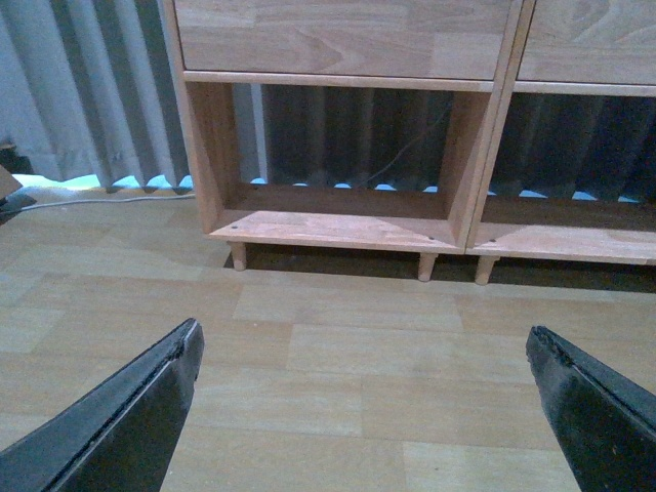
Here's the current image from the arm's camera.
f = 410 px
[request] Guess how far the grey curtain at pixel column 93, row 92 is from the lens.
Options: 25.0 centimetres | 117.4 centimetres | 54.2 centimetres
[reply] 117.4 centimetres
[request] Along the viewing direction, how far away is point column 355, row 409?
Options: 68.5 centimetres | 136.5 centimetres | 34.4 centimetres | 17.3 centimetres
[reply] 68.5 centimetres
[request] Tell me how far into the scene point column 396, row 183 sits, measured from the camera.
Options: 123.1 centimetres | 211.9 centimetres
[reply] 123.1 centimetres
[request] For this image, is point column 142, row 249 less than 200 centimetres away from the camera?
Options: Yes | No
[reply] Yes
